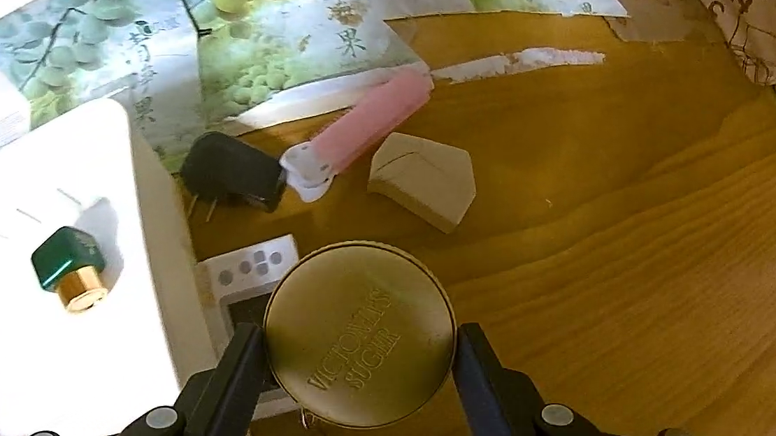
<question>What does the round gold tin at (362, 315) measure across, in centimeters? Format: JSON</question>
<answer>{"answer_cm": 5.1}</answer>
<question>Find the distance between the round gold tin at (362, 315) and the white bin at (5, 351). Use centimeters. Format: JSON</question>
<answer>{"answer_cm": 28.3}</answer>
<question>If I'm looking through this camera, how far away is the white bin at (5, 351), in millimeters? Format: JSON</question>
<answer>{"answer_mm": 221}</answer>
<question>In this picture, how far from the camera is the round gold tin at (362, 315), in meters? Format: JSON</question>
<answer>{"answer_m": 0.109}</answer>
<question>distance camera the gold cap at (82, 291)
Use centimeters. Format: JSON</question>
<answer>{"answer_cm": 20.8}</answer>
